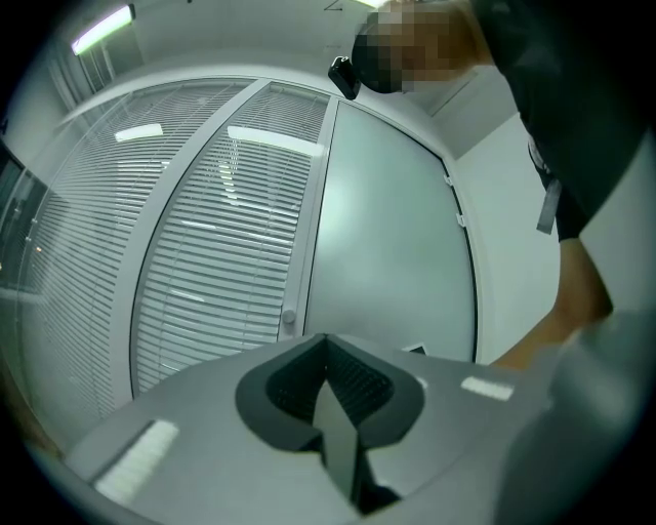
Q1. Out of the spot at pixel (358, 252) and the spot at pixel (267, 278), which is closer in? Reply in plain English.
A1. I'd say the spot at pixel (267, 278).

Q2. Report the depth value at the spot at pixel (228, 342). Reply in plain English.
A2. It's 286 millimeters away.

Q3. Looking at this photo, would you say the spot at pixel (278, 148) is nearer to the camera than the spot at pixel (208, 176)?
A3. no

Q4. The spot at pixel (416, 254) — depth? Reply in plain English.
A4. About 498 millimeters.

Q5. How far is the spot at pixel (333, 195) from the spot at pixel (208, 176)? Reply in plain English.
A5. approx 381 millimeters

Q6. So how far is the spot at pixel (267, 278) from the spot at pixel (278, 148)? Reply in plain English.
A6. The distance is about 435 millimeters.

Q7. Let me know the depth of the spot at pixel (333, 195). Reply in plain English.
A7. That's 458 millimeters.

